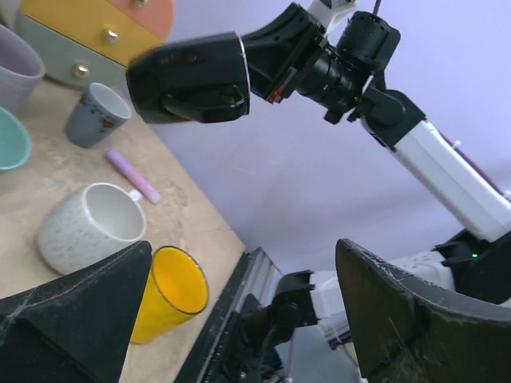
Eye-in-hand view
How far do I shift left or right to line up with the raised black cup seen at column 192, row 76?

left 53 mm

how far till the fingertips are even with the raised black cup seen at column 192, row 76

191 mm

